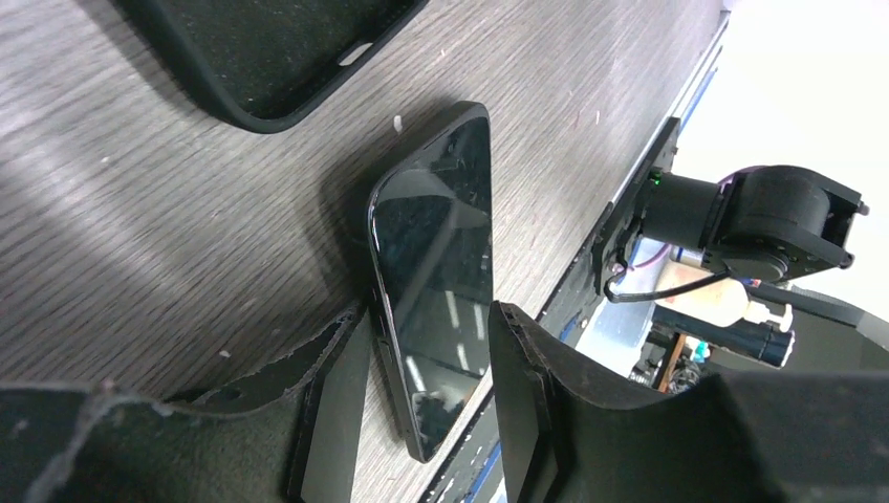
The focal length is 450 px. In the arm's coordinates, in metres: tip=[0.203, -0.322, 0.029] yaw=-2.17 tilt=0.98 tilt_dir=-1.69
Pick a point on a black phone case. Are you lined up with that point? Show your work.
Black phone case: at (251, 52)
Spot straight below the gripper: (416, 300)
Gap right in the image: about -0.041 m
Gap up in the image: about 0.079 m
Image right, in the arm's axes = (cos(yaw), sin(yaw)) = (cos(-2.17), sin(-2.17)) = (-0.564, -0.826)
Image up, in the arm's axes = (-sin(yaw), cos(yaw)) = (0.826, -0.564)
Move = gap right * image right + gap up * image up = -0.041 * (-0.564, -0.826) + 0.079 * (0.826, -0.564) = (0.088, -0.011) m
New position = tip + move = (0.203, -0.322) + (0.088, -0.011) = (0.291, -0.333) m
Length of the move = sqrt(0.088^2 + (-0.011)^2) = 0.089 m
Lined up (within 0.02 m)? 0.089 >= 0.02, so no
